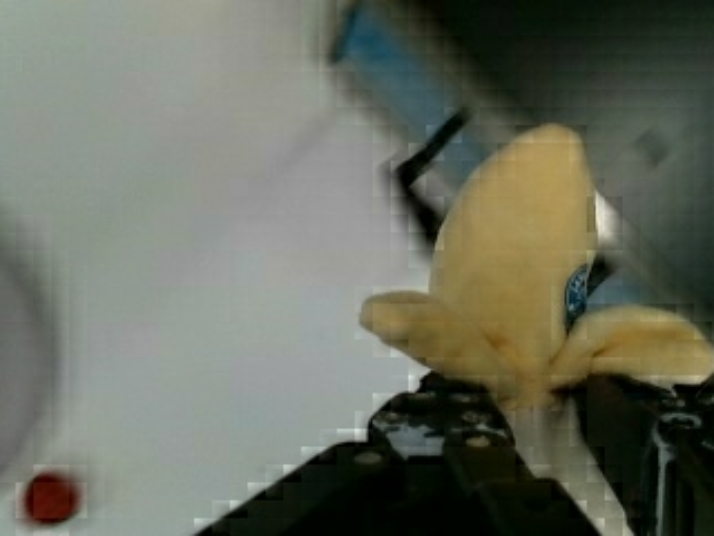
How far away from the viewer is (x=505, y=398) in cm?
15.4

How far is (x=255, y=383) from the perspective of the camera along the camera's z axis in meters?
0.522

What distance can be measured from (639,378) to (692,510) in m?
0.049

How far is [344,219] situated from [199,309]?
0.129 meters

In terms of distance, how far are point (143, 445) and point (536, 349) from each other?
434mm

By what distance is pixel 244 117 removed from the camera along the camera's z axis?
1.765 ft

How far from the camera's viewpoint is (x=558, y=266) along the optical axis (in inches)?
6.32

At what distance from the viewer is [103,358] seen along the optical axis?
1.729 ft

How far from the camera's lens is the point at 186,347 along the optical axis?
526 millimetres

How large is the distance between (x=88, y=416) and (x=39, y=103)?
23.5 centimetres

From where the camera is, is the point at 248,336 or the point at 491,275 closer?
the point at 491,275

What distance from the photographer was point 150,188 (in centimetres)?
53.4

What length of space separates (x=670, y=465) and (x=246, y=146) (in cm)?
46.0

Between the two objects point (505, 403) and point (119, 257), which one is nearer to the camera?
point (505, 403)

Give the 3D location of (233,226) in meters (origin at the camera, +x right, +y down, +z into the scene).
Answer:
(-0.095, -0.032, 0.534)

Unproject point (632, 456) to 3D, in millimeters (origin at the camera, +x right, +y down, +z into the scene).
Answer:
(54, 37, 132)

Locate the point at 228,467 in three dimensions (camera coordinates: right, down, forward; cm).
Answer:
(-9.5, 14.9, 52.1)

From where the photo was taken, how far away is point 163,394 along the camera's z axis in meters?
0.525

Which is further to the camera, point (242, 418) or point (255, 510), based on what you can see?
point (242, 418)

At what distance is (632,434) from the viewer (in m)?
0.132

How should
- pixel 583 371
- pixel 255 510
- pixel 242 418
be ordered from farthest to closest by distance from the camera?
pixel 242 418 > pixel 583 371 > pixel 255 510

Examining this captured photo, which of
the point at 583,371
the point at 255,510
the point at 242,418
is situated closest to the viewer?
the point at 255,510

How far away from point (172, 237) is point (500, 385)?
0.425m
